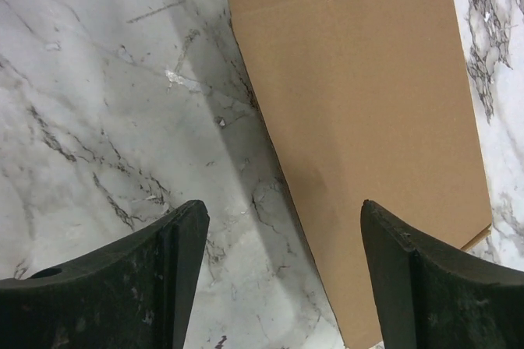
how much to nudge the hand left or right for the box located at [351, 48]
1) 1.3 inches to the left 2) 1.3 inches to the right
2)
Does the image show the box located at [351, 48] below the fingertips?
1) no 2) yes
1)
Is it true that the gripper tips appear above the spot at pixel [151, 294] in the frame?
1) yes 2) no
1)
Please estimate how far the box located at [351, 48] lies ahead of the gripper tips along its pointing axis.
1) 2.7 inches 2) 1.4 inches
1)
